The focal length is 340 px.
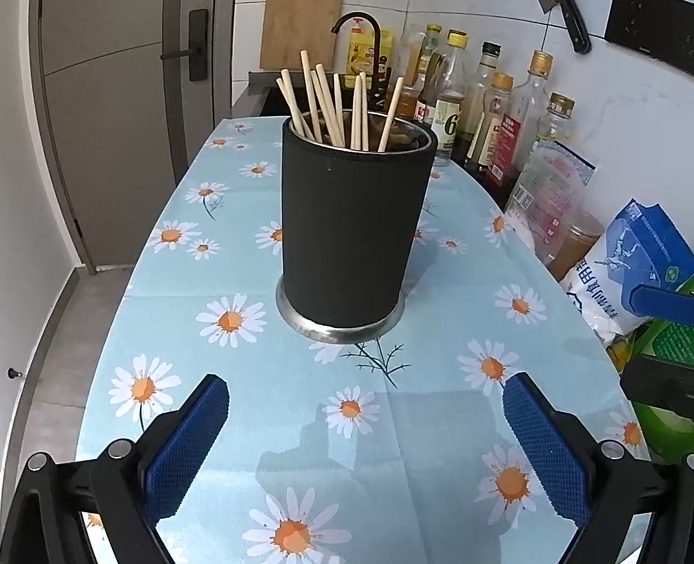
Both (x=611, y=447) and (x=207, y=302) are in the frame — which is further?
(x=207, y=302)

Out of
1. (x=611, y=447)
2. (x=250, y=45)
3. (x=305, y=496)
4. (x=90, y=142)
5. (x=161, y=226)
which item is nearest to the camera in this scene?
(x=611, y=447)

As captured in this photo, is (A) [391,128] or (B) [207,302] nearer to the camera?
(A) [391,128]

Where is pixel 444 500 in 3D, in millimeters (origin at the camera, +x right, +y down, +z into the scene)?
(64, 148, 193)

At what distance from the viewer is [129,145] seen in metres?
1.15

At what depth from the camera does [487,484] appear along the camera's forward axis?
7.88 inches

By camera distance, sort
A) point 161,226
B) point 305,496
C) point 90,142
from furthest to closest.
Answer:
point 90,142
point 161,226
point 305,496

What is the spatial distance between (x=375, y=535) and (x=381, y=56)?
125.4 cm

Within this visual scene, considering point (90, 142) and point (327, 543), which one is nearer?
point (327, 543)

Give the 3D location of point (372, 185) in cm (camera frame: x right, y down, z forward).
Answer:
(1.5, -5.7, 19.9)

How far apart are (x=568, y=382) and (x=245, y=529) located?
29.6cm

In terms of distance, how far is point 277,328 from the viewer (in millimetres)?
294

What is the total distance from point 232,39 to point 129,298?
43.48 inches

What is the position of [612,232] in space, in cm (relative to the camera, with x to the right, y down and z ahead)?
(27.1, -5.1, 27.4)

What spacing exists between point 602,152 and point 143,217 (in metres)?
1.68

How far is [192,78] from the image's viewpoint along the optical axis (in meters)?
1.02

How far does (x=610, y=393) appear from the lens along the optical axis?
23.8 cm

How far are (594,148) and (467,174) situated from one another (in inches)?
9.07

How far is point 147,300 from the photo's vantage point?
0.30m

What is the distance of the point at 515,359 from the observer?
0.29 meters

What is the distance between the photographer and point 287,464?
207 mm

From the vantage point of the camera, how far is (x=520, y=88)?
410mm

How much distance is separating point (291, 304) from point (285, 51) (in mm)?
1087
